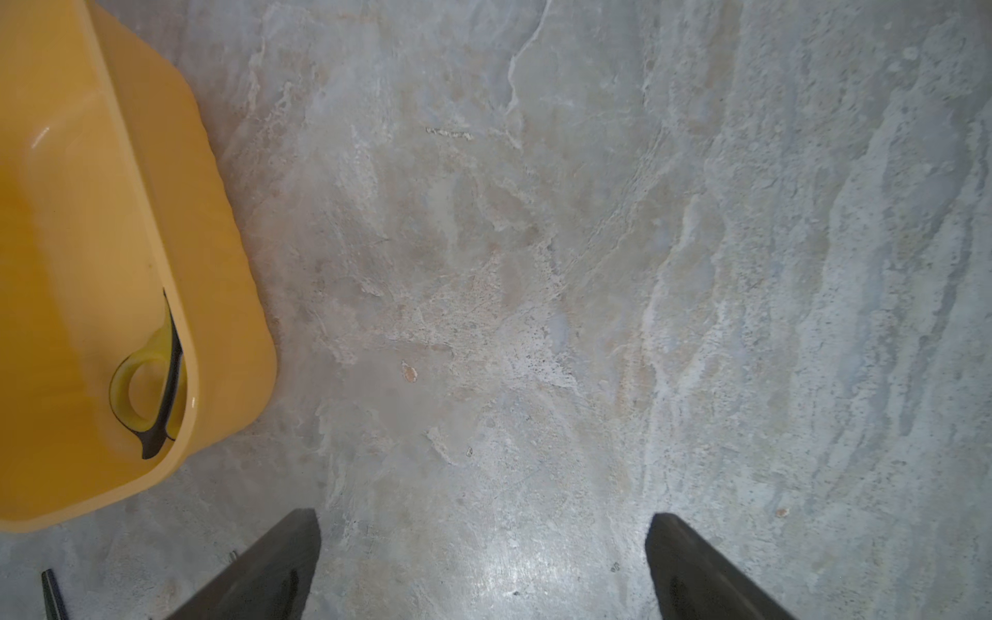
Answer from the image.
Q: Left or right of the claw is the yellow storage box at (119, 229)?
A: Left, as far as I can tell.
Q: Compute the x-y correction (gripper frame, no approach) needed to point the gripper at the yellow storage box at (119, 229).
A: It's 9.8 inches to the left and 1.5 inches up in the gripper's frame.
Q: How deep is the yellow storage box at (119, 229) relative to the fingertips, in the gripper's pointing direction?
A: 6.8 inches along the approach axis.
